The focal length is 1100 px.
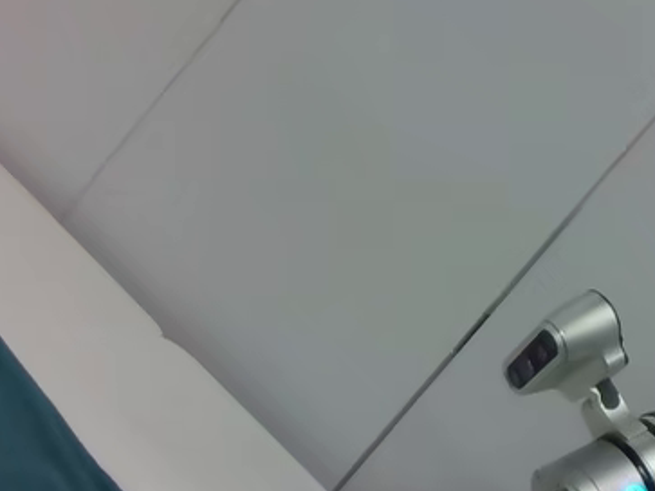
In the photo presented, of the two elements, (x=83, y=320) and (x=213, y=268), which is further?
(x=213, y=268)

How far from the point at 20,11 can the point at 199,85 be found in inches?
8.66

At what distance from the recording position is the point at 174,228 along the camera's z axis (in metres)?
1.058

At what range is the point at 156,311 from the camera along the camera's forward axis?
1.047 metres

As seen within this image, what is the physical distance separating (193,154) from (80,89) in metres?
0.145

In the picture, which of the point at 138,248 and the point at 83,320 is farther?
the point at 138,248

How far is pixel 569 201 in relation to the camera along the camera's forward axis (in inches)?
36.86

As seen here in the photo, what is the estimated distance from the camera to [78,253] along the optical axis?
1024mm

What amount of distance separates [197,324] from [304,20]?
0.995 feet

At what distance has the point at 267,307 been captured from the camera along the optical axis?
101.3 cm

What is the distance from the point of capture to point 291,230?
1.019 metres

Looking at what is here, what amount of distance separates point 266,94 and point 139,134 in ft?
0.441

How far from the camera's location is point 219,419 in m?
0.890

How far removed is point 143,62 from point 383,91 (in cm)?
25.1

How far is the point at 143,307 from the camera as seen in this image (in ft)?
3.446

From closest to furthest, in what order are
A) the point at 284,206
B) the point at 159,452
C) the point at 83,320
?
1. the point at 159,452
2. the point at 83,320
3. the point at 284,206

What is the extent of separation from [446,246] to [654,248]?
0.582 ft

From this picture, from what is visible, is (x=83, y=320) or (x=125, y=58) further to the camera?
(x=125, y=58)

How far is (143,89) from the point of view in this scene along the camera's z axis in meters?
1.095

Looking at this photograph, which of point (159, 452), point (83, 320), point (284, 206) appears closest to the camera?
point (159, 452)

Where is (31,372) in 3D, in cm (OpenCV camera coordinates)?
(-18.0, 7.8, 68.3)

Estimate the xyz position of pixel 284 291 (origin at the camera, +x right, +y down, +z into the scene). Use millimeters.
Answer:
(-40, 42, 1010)

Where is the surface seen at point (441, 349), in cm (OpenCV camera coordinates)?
(9.9, 9.1, 95.3)
